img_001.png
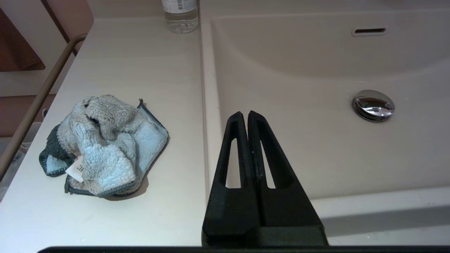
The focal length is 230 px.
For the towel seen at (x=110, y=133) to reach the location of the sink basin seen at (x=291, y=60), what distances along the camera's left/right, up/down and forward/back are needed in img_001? 26.0 cm to the right, 13.9 cm up, 18.5 cm forward.
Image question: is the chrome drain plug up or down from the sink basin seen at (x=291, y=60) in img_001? Down.
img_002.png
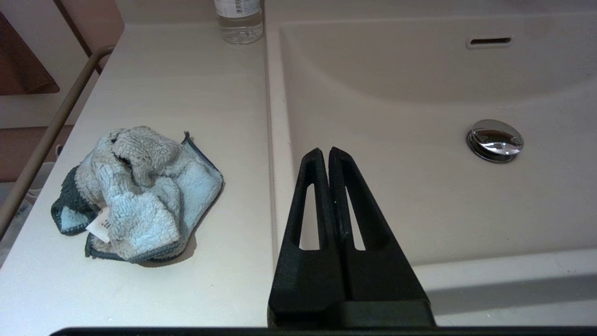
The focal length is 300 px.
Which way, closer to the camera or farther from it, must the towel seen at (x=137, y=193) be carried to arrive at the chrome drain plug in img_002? Farther.
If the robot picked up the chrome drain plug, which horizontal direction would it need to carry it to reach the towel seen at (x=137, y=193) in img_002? Left.
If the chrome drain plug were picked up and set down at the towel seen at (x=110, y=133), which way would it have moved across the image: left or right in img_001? Left.
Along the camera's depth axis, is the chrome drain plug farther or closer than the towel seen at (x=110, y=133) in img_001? Farther.
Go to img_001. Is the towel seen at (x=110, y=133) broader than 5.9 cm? Yes.
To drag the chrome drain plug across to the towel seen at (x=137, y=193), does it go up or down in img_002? Down.
